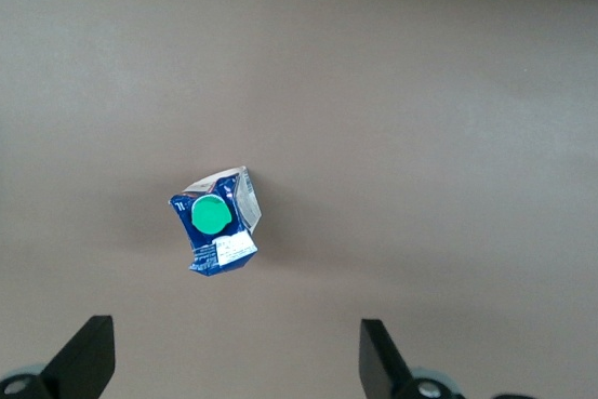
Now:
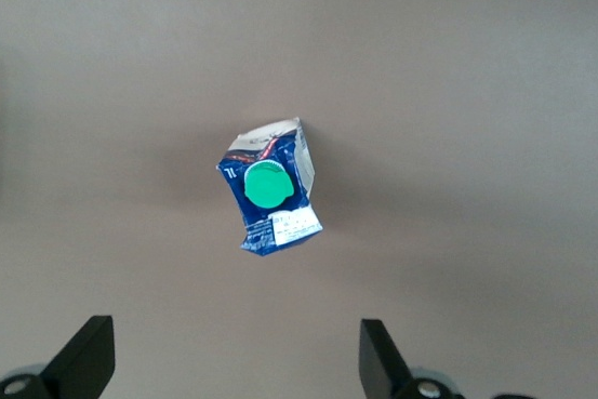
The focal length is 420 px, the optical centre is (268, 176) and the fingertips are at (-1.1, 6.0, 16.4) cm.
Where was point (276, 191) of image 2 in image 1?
[218, 219]
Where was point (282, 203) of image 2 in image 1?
[223, 229]
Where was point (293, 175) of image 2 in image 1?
[231, 206]
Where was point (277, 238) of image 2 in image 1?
[220, 259]
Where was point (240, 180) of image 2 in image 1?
[188, 211]
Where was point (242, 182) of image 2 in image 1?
[190, 213]
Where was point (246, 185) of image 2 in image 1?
[192, 215]
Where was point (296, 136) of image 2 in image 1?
[241, 179]
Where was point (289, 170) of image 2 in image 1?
[227, 202]
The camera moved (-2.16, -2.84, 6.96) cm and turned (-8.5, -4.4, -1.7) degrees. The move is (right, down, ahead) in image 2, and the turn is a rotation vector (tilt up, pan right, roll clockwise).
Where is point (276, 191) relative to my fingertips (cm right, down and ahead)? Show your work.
In image 1: (218, 219)
Lens distortion: small
With the camera's turn undone = (218, 219) rotated by (8.5, 4.4, 1.7) degrees = (250, 155)
Shift in y = 155 - 191 = -36 px
Pixels from centre = 155 - 176 = -21 px
Depth = (focal length * move down - pixels from centre * move ahead) / shift = (420 * (-2.84) - (-21) * 6.96) / (-36) = (-1192.8 - (-146.16)) / (-36) = -1046.64 / (-36) = 29.1 cm
Right of the camera = (x - centre x) * depth / focal length = (276 - 268) * 29.1 / 420 = 0.6 cm
Down from the camera = (y - centre y) * depth / focal length = (191 - 176) * 29.1 / 420 = 1.0 cm
From the fingertips = (right, down, depth) - fingertips = (0.6, 1.0, 29.1) - (-1.1, 6.0, 16.4) = (1.7, -5.0, 12.7) cm
If I closed now, would that point be between the fingertips? no
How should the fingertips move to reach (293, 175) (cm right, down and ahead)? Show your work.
In image 1: (231, 206)
Lens distortion: small
With the camera's turn undone = (231, 206) rotated by (8.5, 4.4, 1.7) degrees = (263, 143)
Shift in y = 143 - 175 = -32 px
Pixels from centre = 143 - 176 = -33 px
Depth = (focal length * move down - pixels from centre * move ahead) / shift = (420 * (-2.84) - (-33) * 6.96) / (-32) = (-1192.8 - (-229.68)) / (-32) = -963.12 / (-32) = 30.1 cm
Right of the camera = (x - centre x) * depth / focal length = (293 - 268) * 30.1 / 420 = 1.8 cm
Down from the camera = (y - centre y) * depth / focal length = (175 - 176) * 30.1 / 420 = -0.1 cm
From the fingertips = (right, down, depth) - fingertips = (1.8, -0.1, 30.1) - (-1.1, 6.0, 16.4) = (2.9, -6.1, 13.7) cm
If I closed now, would that point be between the fingertips? no
